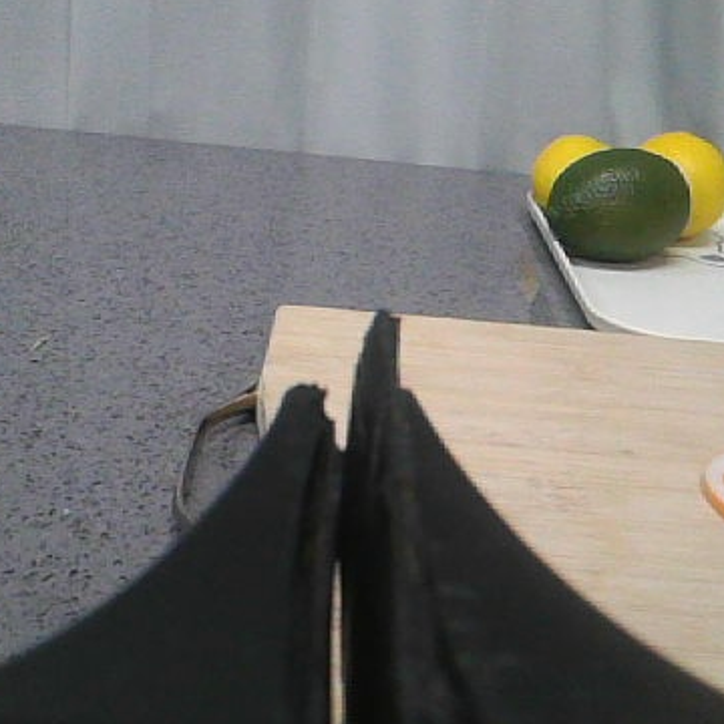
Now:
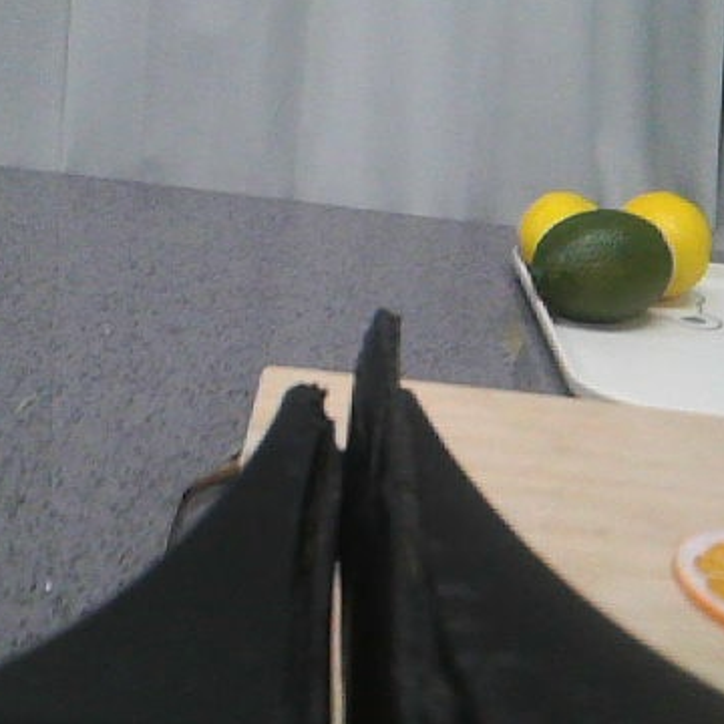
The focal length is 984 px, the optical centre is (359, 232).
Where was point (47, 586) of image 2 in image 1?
[65, 511]
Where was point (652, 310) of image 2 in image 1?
[670, 249]
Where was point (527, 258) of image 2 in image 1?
[542, 201]
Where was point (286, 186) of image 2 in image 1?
[296, 139]
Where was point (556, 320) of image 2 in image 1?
[573, 260]
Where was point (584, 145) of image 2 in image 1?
[597, 91]
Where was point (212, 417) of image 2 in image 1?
[228, 354]
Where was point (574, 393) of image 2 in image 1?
[594, 326]
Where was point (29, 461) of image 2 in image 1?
[44, 396]
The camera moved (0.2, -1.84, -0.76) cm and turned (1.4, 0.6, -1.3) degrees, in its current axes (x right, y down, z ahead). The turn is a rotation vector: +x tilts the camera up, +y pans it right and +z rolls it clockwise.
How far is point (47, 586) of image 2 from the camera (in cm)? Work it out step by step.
Same point in image 1: (65, 511)
Lens distortion: small
Corrected for the turn = (65, 511) rotated by (-1.4, -0.6, 1.3) degrees = (45, 531)
Shift in y = 531 - 586 = -55 px
Pixels from centre = 531 - 232 = 299 px
Depth = (focal length * move down - pixels from centre * move ahead) / shift = (984 * (-1.84) - 299 * (-0.76)) / (-55) = (-1810.56 - (-227.24)) / (-55) = -1583.32 / (-55) = 28.8 cm
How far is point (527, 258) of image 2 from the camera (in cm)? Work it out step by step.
Same point in image 1: (542, 201)
Lens distortion: small
Corrected for the turn = (542, 201) rotated by (-1.4, -0.6, 1.3) degrees = (532, 229)
Shift in y = 229 - 258 = -29 px
Pixels from centre = 229 - 232 = -3 px
Depth = (focal length * move down - pixels from centre * move ahead) / shift = (984 * (-1.84) - (-3) * (-0.76)) / (-29) = (-1810.56 - 2.28) / (-29) = -1812.84 / (-29) = 62.5 cm
